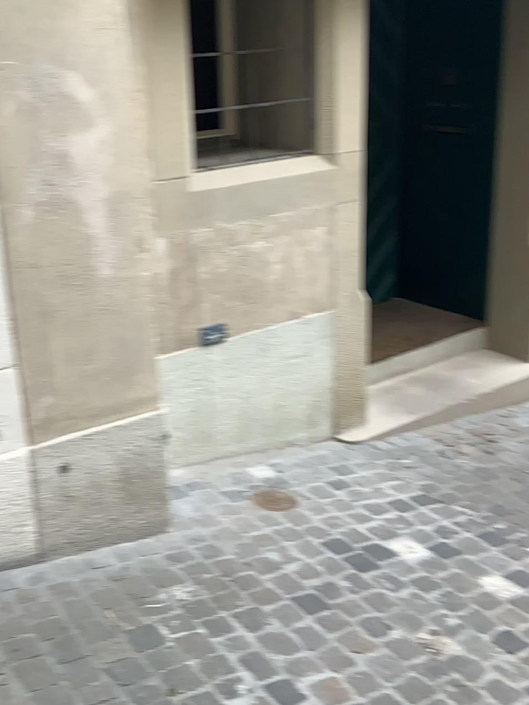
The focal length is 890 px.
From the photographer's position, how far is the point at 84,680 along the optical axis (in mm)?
2276

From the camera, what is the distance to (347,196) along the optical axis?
3.66 m

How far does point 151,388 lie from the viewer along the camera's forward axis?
111 inches

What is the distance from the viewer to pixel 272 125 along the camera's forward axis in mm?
3806

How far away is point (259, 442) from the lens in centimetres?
374

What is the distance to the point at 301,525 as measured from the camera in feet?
10.5

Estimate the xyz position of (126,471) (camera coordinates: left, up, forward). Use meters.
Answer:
(0.44, -0.38, 2.84)

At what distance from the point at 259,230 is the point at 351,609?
146 centimetres

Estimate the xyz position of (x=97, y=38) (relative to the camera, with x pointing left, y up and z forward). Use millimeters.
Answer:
(470, 885, 2431)

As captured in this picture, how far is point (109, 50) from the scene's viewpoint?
246cm

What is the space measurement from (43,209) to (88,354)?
469 mm

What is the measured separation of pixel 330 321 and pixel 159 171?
1099 mm

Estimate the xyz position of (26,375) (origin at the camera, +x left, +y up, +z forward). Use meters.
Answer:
(0.70, -0.07, 2.58)

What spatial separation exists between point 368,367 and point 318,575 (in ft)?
5.79

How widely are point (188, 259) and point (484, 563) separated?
4.87 ft

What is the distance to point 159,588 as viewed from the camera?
271cm

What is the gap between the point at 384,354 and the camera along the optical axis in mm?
4688
